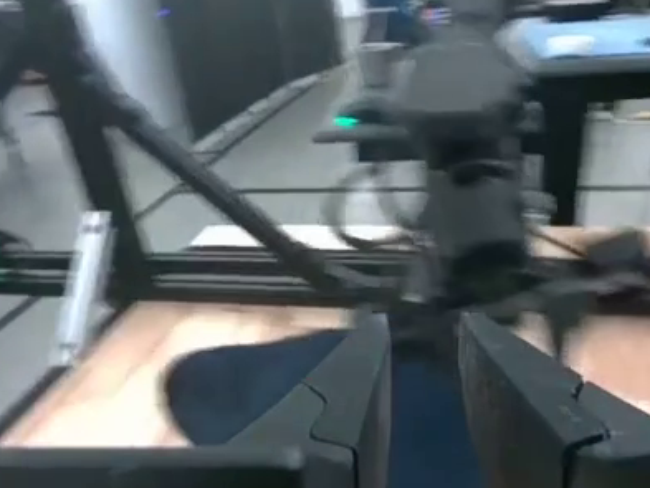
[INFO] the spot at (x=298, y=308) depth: 55.3 cm
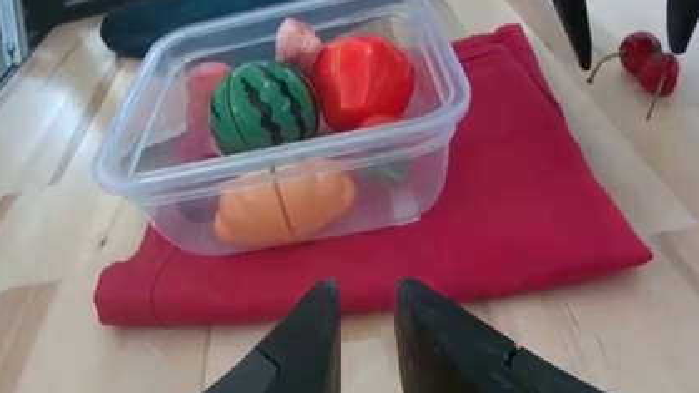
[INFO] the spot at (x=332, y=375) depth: 7.4 cm
